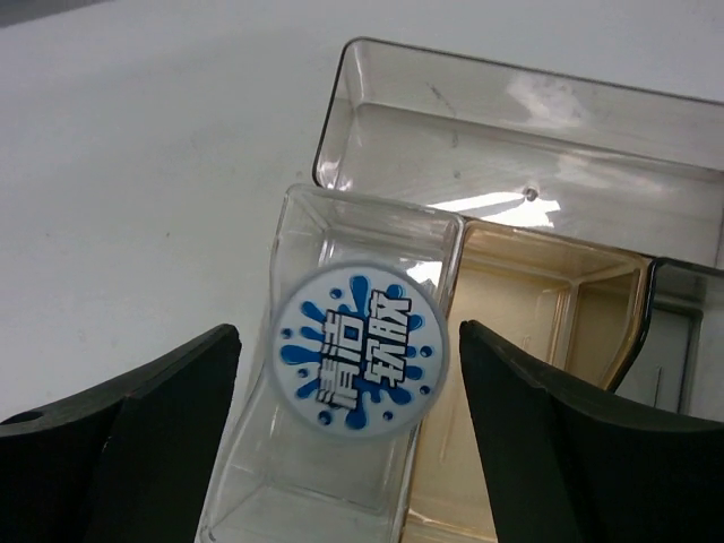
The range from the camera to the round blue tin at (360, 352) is 17.7 cm.
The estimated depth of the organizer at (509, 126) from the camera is 26.3 cm.
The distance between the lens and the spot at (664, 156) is 25.6 cm.
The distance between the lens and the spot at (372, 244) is 25.7 cm.
